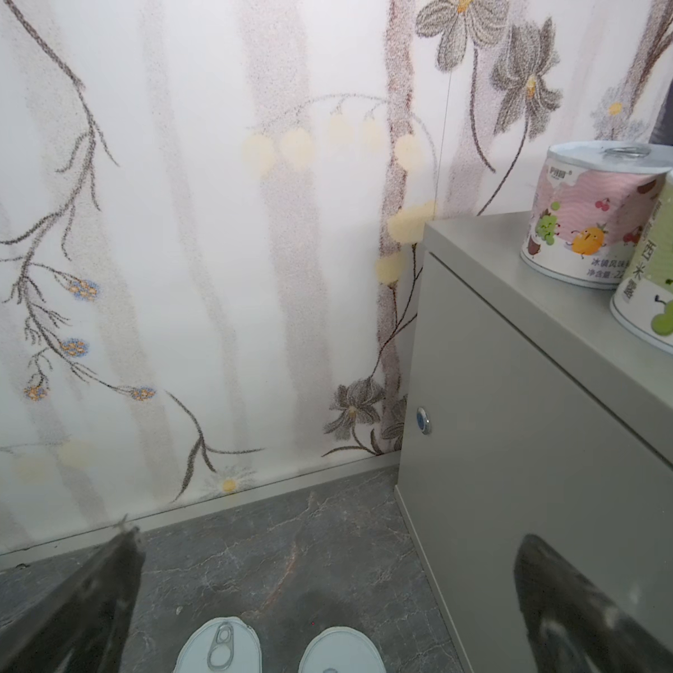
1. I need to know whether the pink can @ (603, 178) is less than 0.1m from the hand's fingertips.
no
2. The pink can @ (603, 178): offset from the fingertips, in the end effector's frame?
0.145m right / 0.067m up / 0.143m forward
